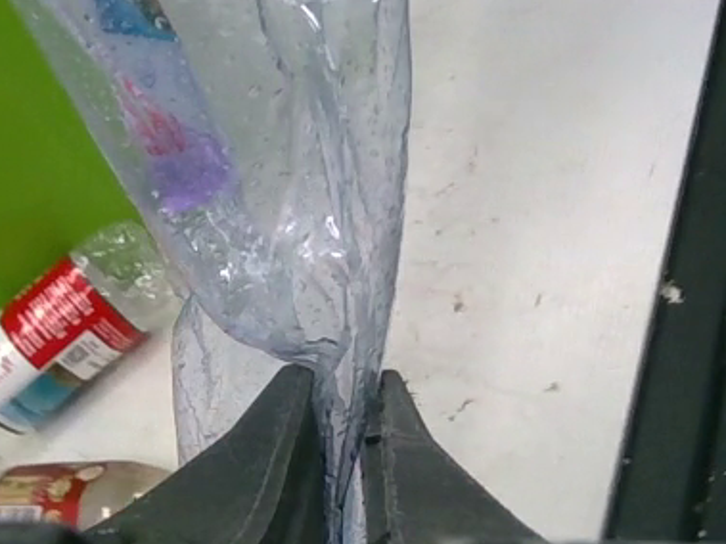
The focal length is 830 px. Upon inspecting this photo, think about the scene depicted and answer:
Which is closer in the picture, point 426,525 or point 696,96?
point 426,525

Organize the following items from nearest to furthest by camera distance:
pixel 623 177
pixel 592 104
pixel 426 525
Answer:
pixel 426 525 → pixel 623 177 → pixel 592 104

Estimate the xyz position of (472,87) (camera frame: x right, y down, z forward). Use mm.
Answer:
(69, -116, 524)

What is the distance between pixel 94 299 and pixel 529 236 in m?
0.241

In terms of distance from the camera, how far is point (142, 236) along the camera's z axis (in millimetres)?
478

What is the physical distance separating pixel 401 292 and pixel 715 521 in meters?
0.197

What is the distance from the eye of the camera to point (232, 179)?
0.143m

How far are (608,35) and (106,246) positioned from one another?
1.068ft

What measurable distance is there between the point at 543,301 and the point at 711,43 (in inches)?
7.58

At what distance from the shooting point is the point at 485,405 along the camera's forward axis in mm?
409

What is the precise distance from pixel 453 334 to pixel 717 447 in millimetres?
140

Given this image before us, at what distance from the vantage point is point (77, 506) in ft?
1.291

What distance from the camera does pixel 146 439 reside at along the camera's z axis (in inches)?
18.30

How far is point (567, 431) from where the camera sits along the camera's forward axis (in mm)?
388

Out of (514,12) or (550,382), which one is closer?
(550,382)

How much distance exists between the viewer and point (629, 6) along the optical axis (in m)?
0.517

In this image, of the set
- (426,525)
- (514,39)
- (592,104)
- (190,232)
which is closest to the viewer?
(426,525)

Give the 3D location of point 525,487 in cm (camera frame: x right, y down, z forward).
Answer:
(7.6, 10.0, 38.1)

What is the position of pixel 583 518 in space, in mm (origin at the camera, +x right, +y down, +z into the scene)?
(98, 110, 365)

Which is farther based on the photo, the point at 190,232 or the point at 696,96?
the point at 696,96

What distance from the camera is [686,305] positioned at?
1.325 ft

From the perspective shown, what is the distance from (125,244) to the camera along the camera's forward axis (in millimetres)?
473

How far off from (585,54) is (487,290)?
17.1 centimetres
